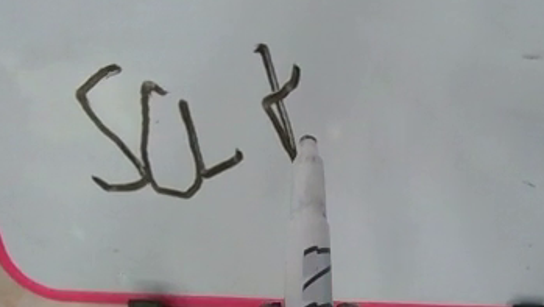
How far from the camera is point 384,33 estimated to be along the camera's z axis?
216 millimetres

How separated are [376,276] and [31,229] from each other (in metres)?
0.14

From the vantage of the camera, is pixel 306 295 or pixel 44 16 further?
pixel 44 16

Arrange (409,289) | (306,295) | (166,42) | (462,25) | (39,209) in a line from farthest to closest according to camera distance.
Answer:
(39,209)
(409,289)
(166,42)
(462,25)
(306,295)

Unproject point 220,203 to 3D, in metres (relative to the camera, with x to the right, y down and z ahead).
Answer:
(-0.019, 0.019, 0.258)

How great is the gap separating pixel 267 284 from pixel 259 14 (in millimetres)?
108

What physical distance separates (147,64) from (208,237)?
71 millimetres

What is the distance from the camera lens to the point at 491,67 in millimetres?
213

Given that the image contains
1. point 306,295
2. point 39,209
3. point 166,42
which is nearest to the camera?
point 306,295

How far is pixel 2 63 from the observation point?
0.822ft

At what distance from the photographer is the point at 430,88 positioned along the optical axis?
220 millimetres

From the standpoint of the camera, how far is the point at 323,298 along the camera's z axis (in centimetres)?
13.5

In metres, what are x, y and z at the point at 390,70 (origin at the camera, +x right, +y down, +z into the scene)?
(0.039, -0.027, 0.221)

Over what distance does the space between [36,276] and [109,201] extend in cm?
5.6

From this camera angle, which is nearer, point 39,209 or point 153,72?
point 153,72

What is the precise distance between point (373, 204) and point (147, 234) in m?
0.09

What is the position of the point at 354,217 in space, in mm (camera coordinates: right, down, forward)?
(31, 24, 248)

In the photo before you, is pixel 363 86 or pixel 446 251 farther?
pixel 446 251

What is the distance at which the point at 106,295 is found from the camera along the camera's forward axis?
0.29 m

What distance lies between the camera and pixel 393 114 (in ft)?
0.74

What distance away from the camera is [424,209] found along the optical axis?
240 mm

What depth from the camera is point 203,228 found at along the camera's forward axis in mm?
265
